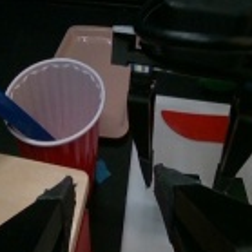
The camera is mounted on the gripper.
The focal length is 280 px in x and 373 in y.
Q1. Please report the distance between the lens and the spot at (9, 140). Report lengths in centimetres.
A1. approx. 35.9 centimetres

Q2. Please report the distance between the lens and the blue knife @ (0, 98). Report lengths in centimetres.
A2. approx. 19.6 centimetres

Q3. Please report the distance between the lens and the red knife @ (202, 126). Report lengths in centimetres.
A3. approx. 37.5 centimetres

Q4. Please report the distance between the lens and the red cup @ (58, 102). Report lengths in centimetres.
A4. approx. 29.8 centimetres

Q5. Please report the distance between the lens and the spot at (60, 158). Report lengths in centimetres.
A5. approx. 23.0 centimetres

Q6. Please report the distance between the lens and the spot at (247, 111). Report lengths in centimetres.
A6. approx. 19.6 centimetres

